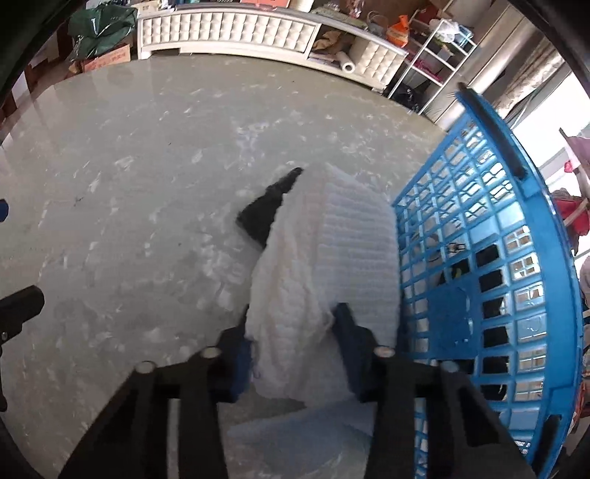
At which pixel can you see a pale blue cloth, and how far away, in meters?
(302, 431), 0.086 meters

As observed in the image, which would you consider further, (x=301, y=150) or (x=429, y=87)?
(x=429, y=87)

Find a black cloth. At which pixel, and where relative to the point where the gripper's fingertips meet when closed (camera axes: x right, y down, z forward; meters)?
(266,217), offset (-0.018, -0.055, -0.008)

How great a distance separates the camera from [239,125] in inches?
5.95

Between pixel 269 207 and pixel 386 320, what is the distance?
0.09 m

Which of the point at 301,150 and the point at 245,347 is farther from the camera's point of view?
the point at 301,150

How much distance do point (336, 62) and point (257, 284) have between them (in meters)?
1.54

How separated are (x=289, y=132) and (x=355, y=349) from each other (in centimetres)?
15.9

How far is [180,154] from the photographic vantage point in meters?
0.13

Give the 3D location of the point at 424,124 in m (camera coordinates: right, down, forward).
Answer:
(0.200, -0.199, 0.272)

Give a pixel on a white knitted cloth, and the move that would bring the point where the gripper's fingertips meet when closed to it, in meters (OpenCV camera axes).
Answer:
(332,258), offset (0.016, -0.033, -0.022)

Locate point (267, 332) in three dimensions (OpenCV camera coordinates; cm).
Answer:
(-1.3, 3.6, 9.4)

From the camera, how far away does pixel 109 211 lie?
3.88 inches

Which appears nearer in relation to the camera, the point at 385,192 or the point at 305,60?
the point at 385,192

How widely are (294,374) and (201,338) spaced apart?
4.6 centimetres

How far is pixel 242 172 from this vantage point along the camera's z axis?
0.442ft

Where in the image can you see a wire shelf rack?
(431, 55)

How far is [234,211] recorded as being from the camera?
123 mm

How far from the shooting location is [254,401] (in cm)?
8.9

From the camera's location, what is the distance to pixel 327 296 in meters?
0.10

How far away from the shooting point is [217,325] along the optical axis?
98 millimetres

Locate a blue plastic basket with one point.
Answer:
(479, 221)
